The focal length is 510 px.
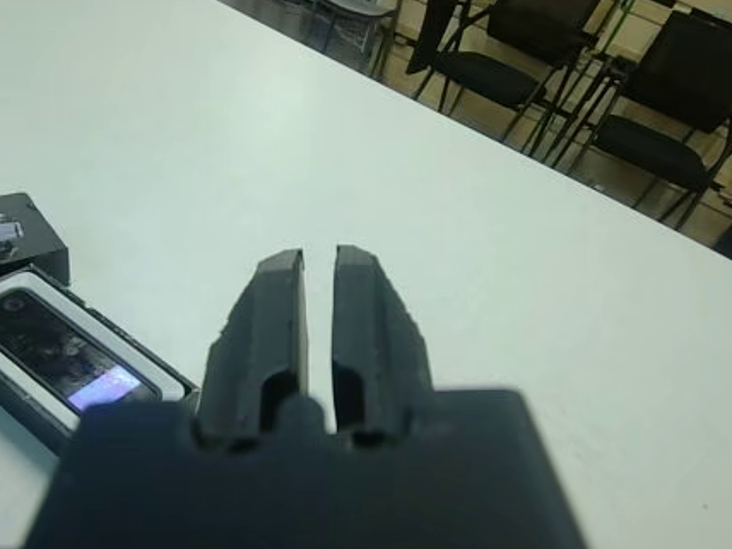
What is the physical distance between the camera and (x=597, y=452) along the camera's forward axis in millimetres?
295

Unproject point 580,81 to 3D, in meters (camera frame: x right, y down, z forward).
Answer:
(1.043, -0.946, 2.604)

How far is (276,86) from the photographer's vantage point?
55.8cm

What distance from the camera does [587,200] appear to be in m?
0.58

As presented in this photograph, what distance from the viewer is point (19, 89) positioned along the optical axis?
15.25 inches

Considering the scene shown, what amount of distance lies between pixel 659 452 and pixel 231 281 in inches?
10.69

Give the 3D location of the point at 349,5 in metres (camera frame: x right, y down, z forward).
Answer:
(-0.084, -1.343, 2.555)

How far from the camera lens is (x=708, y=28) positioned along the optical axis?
2244 millimetres

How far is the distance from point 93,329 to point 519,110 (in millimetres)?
2390

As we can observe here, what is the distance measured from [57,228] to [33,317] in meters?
0.10

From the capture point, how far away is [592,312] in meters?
0.41

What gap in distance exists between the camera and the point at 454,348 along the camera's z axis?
0.32 meters

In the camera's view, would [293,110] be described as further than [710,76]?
No

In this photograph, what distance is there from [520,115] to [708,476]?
2502 mm

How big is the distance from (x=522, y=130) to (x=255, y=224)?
2642 millimetres

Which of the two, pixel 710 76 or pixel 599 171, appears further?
pixel 599 171

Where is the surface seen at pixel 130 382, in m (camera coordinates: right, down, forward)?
(-0.097, 0.044, 0.200)

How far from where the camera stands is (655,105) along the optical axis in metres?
2.40

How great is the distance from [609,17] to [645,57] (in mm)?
382

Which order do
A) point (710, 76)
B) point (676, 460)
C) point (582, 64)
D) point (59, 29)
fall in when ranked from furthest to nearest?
1. point (582, 64)
2. point (710, 76)
3. point (59, 29)
4. point (676, 460)

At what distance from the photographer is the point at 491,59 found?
2541 mm

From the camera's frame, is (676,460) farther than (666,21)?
No

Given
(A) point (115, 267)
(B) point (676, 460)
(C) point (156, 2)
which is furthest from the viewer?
(C) point (156, 2)
